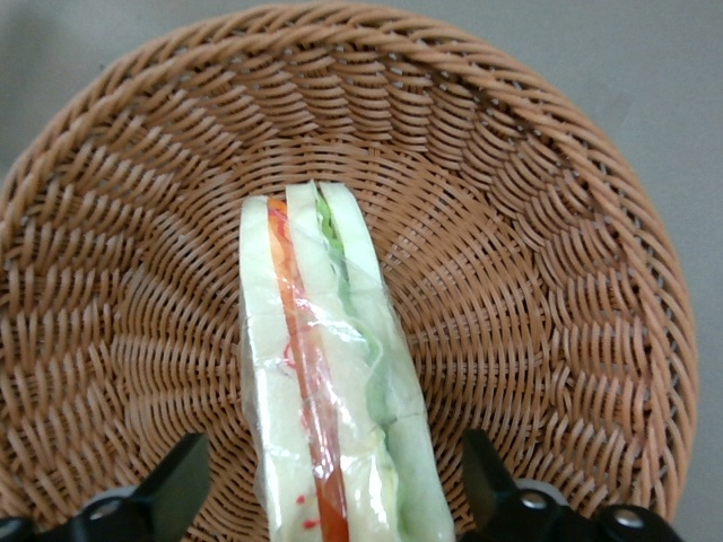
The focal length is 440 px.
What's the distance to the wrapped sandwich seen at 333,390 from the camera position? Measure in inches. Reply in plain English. Roughly 4.8 inches.
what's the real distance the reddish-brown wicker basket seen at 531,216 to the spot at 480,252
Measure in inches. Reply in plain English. Close to 1.1 inches.
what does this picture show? A plastic-wrapped sandwich with red and green fillings sits in a round brown wicker basket on a grey surface, with two black gripper fingers at the bottom edge.
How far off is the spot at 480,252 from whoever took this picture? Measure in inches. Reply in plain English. Its depth is about 8.1 inches.
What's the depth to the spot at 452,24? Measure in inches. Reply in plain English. The depth is 8.5 inches.
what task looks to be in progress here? Picking or placing a wrapped sandwich
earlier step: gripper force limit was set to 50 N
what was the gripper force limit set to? 50 N
